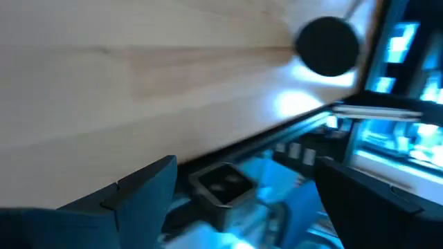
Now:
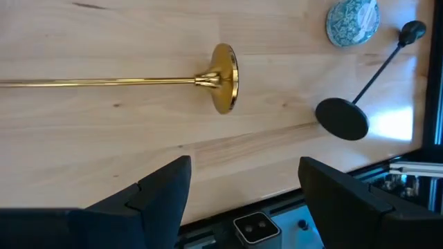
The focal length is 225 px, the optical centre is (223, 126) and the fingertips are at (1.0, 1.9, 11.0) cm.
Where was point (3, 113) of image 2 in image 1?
out of view
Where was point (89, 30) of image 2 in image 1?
out of view
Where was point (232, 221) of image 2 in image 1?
[187, 178]
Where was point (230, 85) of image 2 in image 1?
out of view
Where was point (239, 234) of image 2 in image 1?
[202, 194]
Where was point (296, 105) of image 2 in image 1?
[277, 17]
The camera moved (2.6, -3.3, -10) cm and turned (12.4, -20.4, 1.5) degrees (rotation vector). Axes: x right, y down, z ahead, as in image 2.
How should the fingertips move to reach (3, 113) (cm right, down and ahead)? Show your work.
Match in image 1: out of view, so can't triangulate
Estimated depth ≈ 17.8 cm
Right of the camera ≈ -17.6 cm
Down from the camera ≈ -1.1 cm
From the fingertips = (right, down, depth) − fingertips = (-17.6, -1.1, 17.8) − (1.0, 1.9, 11.0) = (-18.6, -3.0, 6.8) cm
Is that point where the fingertips would close? no
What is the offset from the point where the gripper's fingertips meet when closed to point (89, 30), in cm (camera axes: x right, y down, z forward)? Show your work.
Match in image 1: out of view, so can't triangulate
Estimated depth ≈ 19.5 cm
Right of the camera ≈ -11.8 cm
Down from the camera ≈ -8.5 cm
From the fingertips = (right, down, depth) − fingertips = (-11.8, -8.5, 19.5) − (1.0, 1.9, 11.0) = (-12.8, -10.4, 8.5) cm
Is that point where the fingertips would close? no
